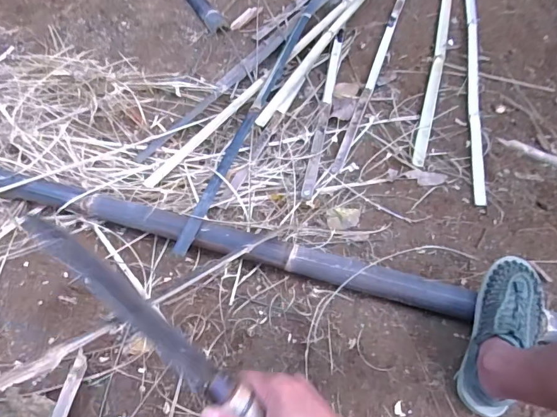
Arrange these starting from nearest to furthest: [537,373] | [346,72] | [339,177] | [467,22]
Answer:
[537,373] < [339,177] < [346,72] < [467,22]

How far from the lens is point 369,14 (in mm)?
1580

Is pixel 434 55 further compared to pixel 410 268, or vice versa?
pixel 434 55

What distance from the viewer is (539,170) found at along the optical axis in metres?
1.170

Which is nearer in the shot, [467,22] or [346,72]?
[346,72]

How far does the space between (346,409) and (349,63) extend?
3.488 ft

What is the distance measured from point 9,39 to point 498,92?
1663 mm

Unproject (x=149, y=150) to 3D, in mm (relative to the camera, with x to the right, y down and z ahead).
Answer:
(-346, -155, 1123)

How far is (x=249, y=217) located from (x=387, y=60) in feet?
2.586

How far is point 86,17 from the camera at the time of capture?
5.144ft

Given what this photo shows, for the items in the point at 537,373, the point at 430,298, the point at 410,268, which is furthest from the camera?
the point at 410,268

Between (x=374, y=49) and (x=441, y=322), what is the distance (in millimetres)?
981

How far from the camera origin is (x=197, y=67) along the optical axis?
4.510ft

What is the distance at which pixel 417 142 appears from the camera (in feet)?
3.803

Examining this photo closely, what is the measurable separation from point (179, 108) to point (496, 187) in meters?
0.905

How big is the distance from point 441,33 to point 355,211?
2.889 feet

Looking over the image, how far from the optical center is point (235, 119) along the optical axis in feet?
3.932

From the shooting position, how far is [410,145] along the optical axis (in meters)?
1.148

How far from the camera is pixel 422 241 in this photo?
97.3 cm

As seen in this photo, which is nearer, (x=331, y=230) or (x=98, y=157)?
(x=331, y=230)

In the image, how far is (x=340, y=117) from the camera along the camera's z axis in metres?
1.183

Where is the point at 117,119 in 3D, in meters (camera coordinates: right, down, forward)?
(-0.461, -0.253, 1.196)

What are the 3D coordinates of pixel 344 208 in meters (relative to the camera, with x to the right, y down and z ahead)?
(0.158, 0.001, 1.012)
